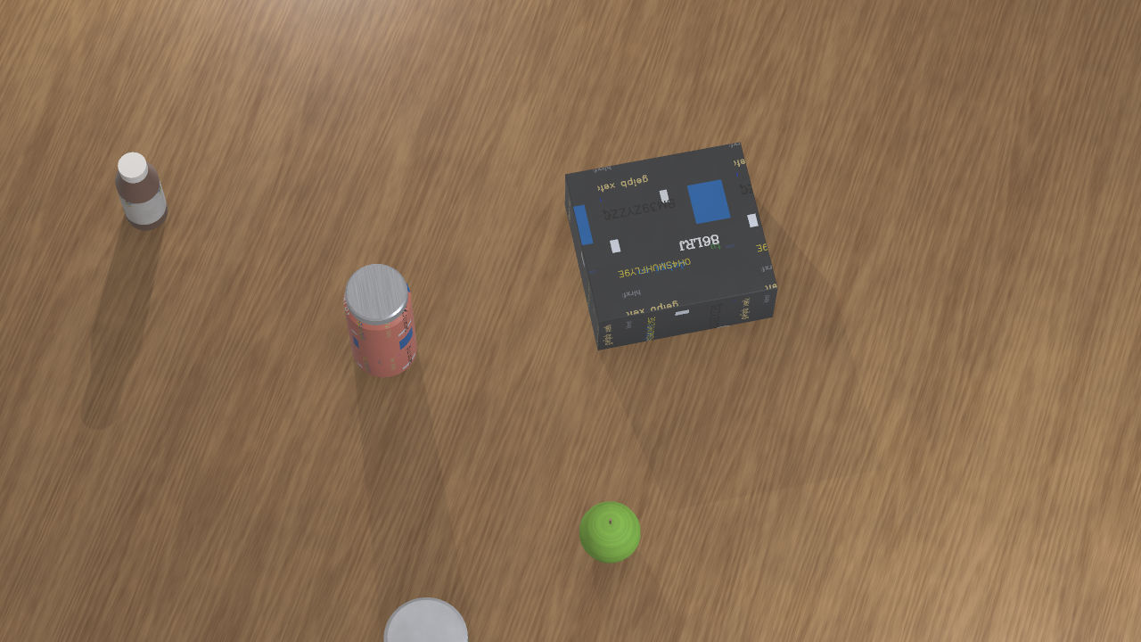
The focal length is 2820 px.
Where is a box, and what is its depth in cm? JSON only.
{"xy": [669, 245], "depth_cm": 296.2}
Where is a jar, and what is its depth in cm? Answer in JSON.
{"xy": [380, 320], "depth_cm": 284.8}
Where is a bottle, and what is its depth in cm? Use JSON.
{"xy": [140, 192], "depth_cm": 297.6}
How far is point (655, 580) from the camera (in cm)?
290.0
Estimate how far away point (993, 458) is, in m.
2.954
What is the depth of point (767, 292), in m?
2.950
